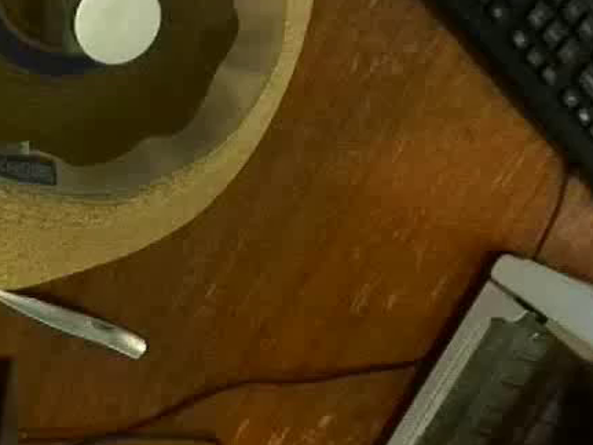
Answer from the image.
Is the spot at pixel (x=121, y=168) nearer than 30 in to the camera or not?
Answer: Yes.
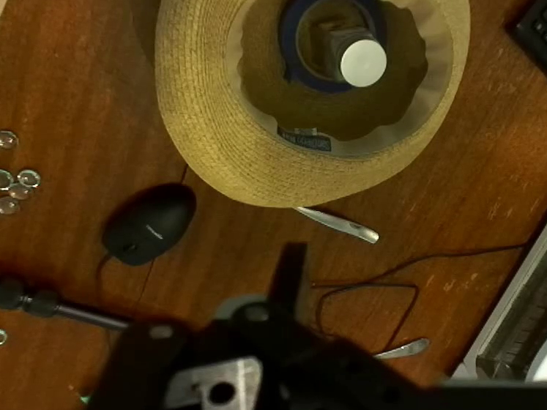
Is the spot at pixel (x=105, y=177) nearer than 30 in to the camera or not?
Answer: Yes.
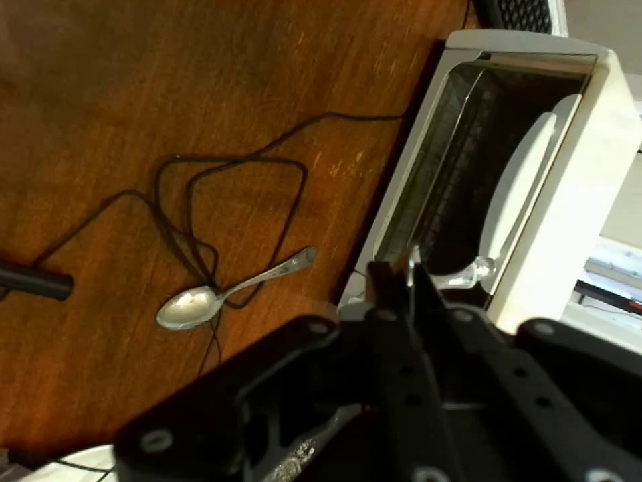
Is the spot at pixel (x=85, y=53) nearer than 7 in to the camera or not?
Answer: No.
